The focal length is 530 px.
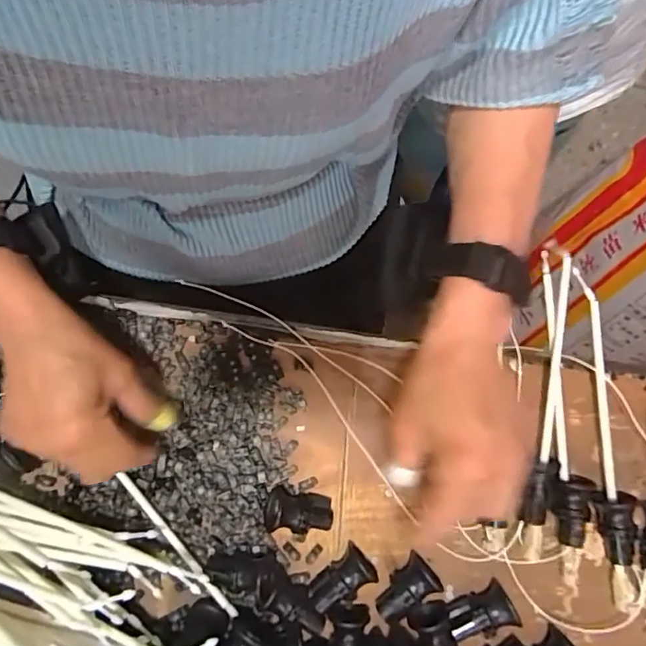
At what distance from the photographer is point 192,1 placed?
0.188 meters

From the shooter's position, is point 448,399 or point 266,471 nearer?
point 448,399

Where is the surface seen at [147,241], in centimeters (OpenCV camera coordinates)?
(-13.7, -6.3, 40.1)

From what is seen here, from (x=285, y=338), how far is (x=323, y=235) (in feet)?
0.295

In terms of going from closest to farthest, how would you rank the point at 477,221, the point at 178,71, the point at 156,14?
the point at 156,14 → the point at 178,71 → the point at 477,221

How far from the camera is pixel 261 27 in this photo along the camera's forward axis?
203mm

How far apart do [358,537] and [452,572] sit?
0.241 ft

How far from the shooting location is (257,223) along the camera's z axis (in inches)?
15.62

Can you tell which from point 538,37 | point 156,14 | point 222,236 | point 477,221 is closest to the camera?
point 156,14

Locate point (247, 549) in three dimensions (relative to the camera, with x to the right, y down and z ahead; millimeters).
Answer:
(-56, 165, 397)

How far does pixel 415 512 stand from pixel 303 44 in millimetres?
332

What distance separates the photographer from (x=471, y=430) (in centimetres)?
30.3

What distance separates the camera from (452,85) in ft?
1.078

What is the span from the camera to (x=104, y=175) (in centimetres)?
27.3

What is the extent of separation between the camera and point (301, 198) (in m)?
0.400

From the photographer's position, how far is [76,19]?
19.0cm

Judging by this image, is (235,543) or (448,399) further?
(235,543)

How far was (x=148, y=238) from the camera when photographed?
0.396m

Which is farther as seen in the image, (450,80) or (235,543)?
(235,543)

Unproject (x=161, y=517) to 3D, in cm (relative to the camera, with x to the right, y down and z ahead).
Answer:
(-11.9, 14.1, 39.0)

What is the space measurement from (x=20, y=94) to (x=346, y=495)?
335 mm

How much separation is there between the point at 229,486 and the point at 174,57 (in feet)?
0.980

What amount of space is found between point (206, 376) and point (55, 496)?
0.142 metres
